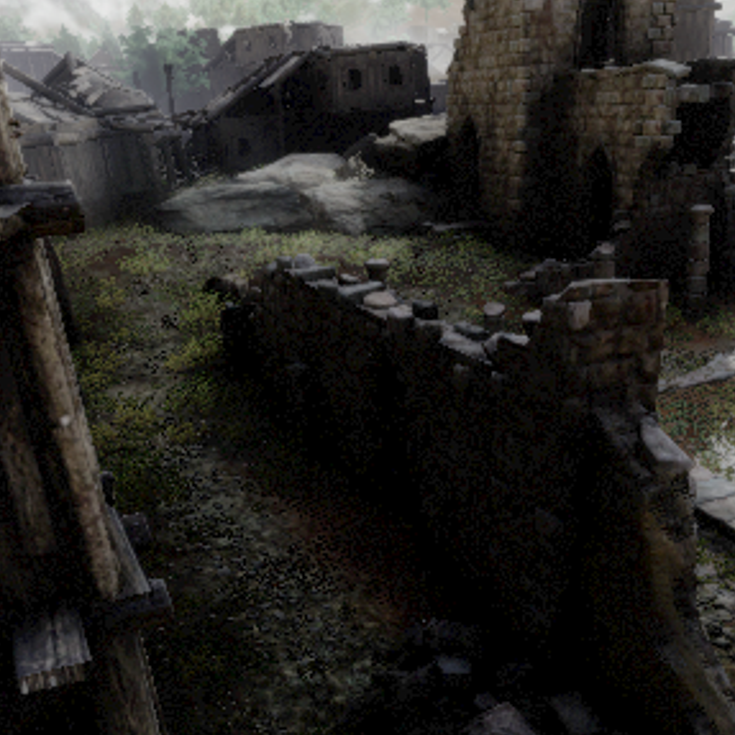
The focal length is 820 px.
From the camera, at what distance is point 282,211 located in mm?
34770

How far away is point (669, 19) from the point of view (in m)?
31.4

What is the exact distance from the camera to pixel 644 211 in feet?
89.4

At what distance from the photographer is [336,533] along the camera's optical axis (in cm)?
1490

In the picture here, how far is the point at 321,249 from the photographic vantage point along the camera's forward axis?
1159 inches

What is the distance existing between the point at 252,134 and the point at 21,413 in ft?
143

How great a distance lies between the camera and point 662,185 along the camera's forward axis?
27.5 meters

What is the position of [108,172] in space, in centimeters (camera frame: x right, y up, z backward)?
(-1151, 846, -3551)

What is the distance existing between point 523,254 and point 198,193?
45.8 feet

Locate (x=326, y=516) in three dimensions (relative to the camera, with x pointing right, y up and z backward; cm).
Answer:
(-86, -285, -1543)

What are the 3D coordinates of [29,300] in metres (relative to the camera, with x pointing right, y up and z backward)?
(-2.11, 0.40, -4.90)

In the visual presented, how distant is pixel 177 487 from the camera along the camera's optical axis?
51.3 ft

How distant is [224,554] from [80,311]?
14291 mm

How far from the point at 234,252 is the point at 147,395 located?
10169 mm

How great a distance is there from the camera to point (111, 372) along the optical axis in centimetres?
2236

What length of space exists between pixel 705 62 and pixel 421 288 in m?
11.5

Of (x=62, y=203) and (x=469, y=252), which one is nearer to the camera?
(x=62, y=203)

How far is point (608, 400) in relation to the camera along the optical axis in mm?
9433

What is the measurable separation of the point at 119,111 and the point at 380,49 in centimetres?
1405
